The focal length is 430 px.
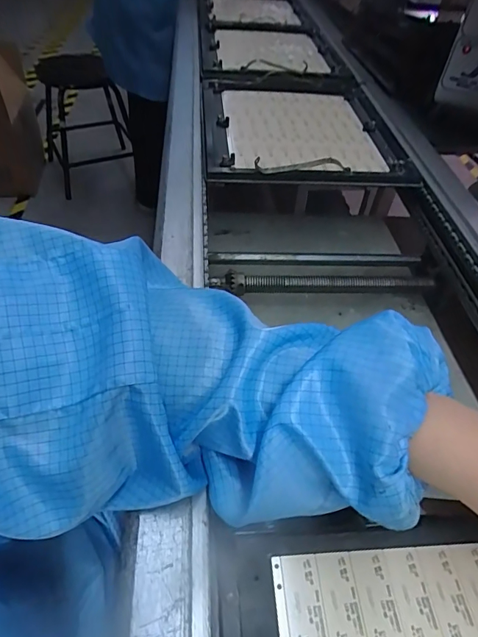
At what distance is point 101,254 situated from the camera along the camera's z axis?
236 millimetres

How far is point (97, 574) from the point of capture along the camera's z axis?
417mm

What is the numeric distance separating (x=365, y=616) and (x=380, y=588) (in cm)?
1.7

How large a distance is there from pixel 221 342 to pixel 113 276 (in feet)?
0.224

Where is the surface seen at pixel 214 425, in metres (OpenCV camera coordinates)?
(-0.014, 0.059, 0.237)

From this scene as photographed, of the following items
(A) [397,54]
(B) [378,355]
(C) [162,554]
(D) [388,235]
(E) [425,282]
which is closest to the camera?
(B) [378,355]

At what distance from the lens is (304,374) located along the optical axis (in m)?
0.217

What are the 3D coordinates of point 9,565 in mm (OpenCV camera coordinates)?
(-148, 159, 278)

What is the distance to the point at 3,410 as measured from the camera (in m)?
0.205

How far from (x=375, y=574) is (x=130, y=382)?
0.175 metres

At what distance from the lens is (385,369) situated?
8.05 inches

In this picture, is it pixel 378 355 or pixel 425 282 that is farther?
pixel 425 282

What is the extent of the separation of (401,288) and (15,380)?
449 mm

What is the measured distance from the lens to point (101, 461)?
0.219 m

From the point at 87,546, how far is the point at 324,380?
34.2 centimetres

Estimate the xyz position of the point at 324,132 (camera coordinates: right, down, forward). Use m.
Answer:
(0.123, -0.267, 0.619)

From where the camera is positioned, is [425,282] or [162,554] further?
[425,282]

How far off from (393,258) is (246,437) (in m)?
0.412

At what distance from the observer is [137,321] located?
220mm

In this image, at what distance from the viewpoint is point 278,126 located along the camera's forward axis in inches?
24.18

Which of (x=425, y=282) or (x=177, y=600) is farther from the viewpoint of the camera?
(x=425, y=282)

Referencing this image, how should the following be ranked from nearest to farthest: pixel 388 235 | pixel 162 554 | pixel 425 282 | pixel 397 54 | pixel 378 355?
pixel 378 355, pixel 162 554, pixel 425 282, pixel 388 235, pixel 397 54

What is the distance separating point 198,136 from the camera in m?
0.573
